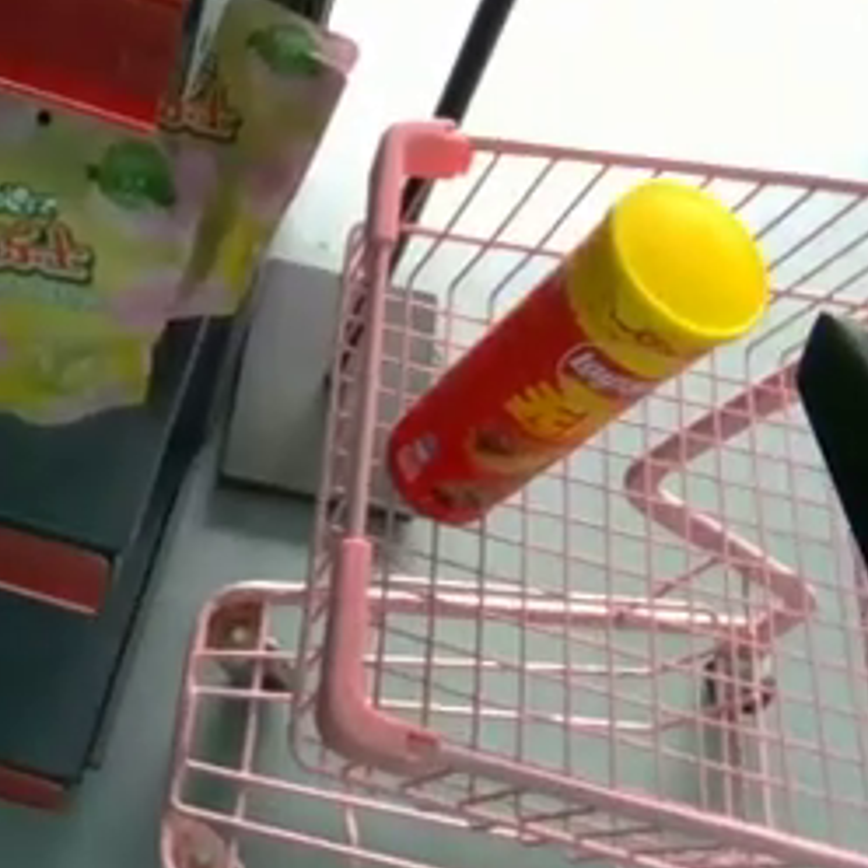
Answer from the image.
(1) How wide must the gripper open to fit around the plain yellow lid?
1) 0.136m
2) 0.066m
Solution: 2
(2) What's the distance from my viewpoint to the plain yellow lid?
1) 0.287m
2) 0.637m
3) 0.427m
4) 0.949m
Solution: 3
